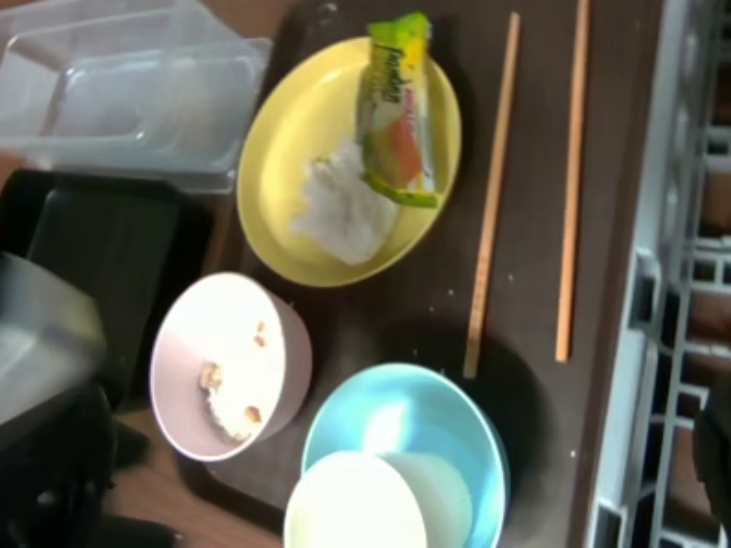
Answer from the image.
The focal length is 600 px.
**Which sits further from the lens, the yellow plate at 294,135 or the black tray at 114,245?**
The black tray.

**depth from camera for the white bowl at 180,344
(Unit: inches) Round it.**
17in.

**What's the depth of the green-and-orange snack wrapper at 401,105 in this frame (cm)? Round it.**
39cm.

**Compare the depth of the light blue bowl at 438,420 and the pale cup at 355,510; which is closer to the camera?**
The pale cup.

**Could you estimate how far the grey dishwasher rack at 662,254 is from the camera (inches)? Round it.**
10in.

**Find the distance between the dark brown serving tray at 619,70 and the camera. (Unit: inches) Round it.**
14in.

